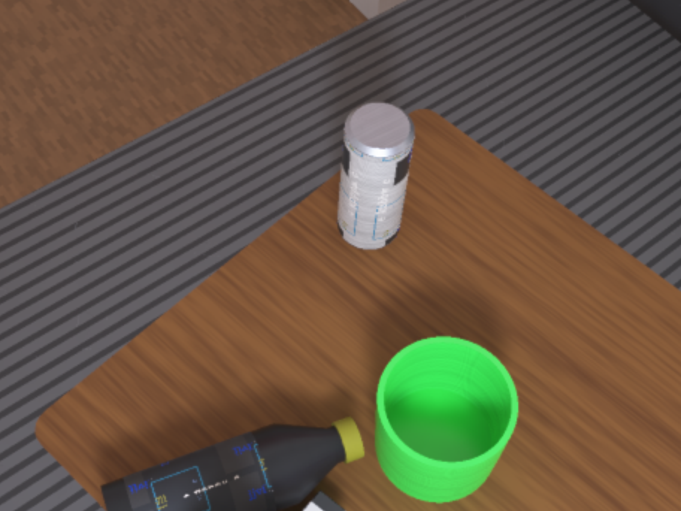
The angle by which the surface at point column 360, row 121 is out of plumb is 89 deg.
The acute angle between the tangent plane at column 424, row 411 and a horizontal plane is 0 deg.
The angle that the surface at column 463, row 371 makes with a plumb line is 3 deg.
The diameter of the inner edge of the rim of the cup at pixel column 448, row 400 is 0.089 m.
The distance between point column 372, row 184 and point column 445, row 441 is 0.199 m.
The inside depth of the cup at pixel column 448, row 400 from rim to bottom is 0.068 m.
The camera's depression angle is 57 deg.
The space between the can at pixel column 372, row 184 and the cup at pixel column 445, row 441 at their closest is 0.123 m.
